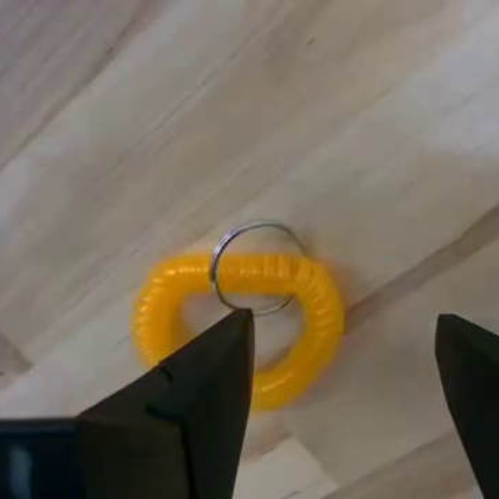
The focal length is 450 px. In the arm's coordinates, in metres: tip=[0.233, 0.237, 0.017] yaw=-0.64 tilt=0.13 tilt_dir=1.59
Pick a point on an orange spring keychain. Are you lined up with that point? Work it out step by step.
Orange spring keychain: pixel (293, 276)
Going straight down, the gripper lands at: (351, 291)
Offset right in the picture ≈ -0.016 m
Offset up in the picture ≈ 0.008 m
Picture right, in the arm's axes = (cos(yaw), sin(yaw)) = (cos(-0.64), sin(-0.64)) = (0.802, -0.597)
Picture up, in the arm's axes = (-sin(yaw), cos(yaw)) = (0.597, 0.802)
Move = offset right * picture right + offset up * picture up = -0.016 * (0.802, -0.597) + 0.008 * (0.597, 0.802) = (-0.008, 0.016) m
Goal = tip + move = (0.233, 0.237) + (-0.008, 0.016) = (0.225, 0.253) m
Length of the move = sqrt((-0.008)^2 + 0.016^2) = 0.018 m
Lined up (within 0.02 m)? 0.018 < 0.02, so yes
